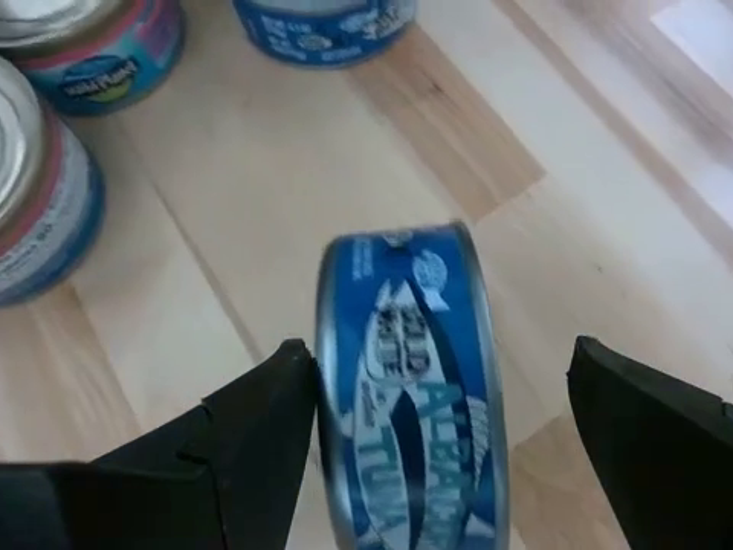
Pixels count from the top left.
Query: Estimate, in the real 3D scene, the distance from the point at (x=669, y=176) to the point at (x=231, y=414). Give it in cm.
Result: The straight-line distance between the point at (x=669, y=176) and the point at (x=231, y=414) is 19.3cm.
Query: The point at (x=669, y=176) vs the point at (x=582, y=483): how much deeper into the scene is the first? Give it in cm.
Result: With the point at (x=582, y=483) set to zero depth, the point at (x=669, y=176) sits at 3.2cm.
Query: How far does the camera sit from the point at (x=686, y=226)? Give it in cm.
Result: The point at (x=686, y=226) is at a depth of 18.3cm.
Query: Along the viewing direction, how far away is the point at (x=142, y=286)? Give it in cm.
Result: The camera is separated from the point at (x=142, y=286) by 19.0cm.
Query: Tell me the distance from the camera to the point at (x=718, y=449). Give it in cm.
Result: From the viewpoint of this photo, the point at (x=718, y=449) is 6.0cm away.
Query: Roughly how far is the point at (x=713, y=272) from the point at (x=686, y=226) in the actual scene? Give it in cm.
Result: The actual distance between the point at (x=713, y=272) and the point at (x=686, y=226) is close to 2.0cm.
